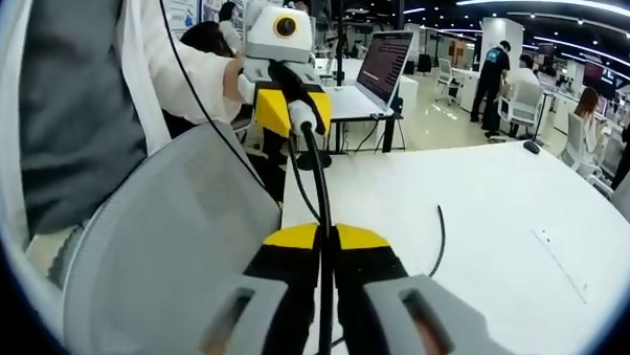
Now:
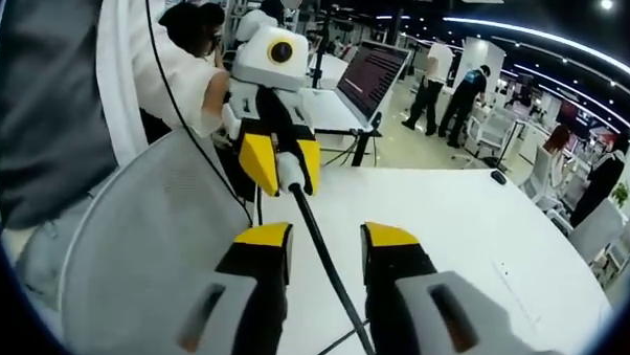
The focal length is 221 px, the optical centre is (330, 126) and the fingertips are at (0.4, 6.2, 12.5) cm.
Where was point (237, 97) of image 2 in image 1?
[250, 69]
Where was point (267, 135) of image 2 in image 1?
[279, 89]
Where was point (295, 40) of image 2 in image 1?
[297, 15]
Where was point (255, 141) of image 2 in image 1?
[269, 95]
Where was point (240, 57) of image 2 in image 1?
[249, 37]
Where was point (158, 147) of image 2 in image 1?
[184, 138]
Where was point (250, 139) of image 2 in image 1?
[264, 93]
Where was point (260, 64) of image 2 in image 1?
[267, 40]
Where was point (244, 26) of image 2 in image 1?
[249, 12]
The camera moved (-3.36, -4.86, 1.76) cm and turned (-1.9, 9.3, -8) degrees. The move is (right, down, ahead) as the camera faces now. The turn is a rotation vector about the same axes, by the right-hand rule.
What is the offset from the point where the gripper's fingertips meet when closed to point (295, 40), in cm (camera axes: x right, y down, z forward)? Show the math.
Match in image 1: (297, 15)
Lens distortion: too large to triangulate
Depth: about 20.9 cm
Right of the camera: about -3.5 cm
Down from the camera: about -8.7 cm
From the fingertips = (right, down, depth) - fingertips = (-3.5, -8.7, 20.9) - (0.4, 6.2, 12.5) = (-3.9, -14.9, 8.4) cm
Would closing now pinch that exact spot? no
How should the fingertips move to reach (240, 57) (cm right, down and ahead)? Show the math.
Match in image 1: (249, 37)
Lens distortion: too large to triangulate
Depth: about 20.1 cm
Right of the camera: about -9.0 cm
Down from the camera: about -7.0 cm
From the fingertips = (right, down, depth) - fingertips = (-9.0, -7.0, 20.1) - (0.4, 6.2, 12.5) = (-9.4, -13.2, 7.6) cm
Would closing now pinch that exact spot? no
